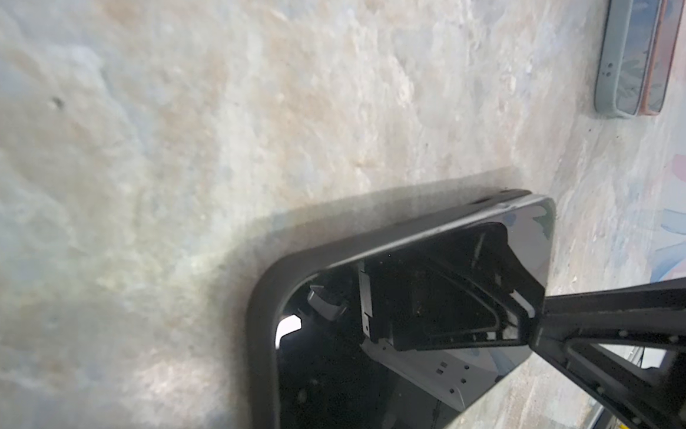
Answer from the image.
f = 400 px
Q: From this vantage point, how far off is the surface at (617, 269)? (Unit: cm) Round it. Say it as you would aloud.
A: thirty-eight centimetres
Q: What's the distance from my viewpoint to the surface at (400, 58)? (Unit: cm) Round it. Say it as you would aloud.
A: twelve centimetres
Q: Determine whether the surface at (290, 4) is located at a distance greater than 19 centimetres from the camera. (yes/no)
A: no
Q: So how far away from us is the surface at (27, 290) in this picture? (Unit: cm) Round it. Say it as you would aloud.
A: six centimetres
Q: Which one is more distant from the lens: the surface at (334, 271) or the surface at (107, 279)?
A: the surface at (334, 271)
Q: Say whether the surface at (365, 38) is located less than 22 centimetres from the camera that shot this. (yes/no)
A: yes
